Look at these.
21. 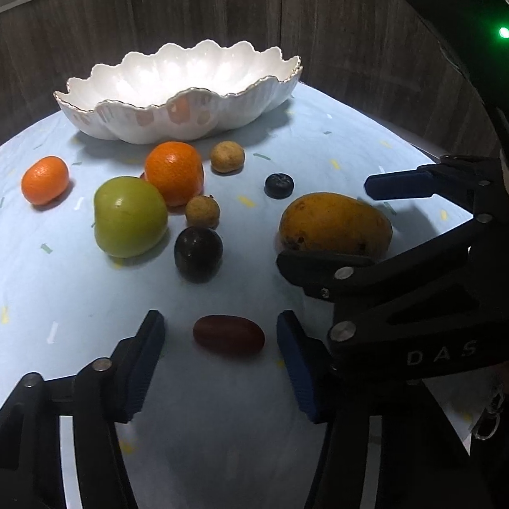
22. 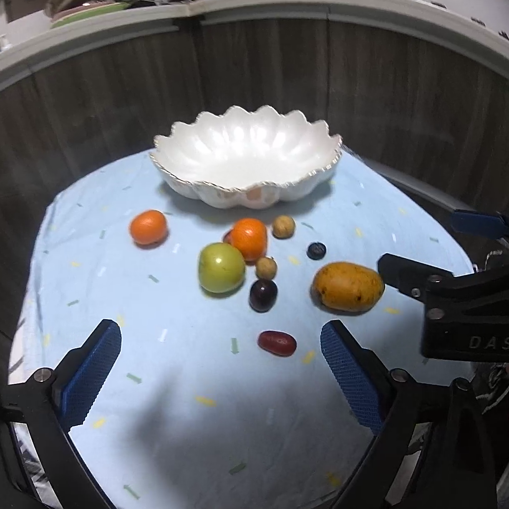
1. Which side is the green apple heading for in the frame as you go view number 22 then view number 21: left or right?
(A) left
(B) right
(A) left
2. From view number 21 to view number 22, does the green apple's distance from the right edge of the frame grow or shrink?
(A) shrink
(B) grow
(A) shrink
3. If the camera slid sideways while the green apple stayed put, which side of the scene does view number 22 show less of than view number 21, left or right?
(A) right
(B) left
(A) right
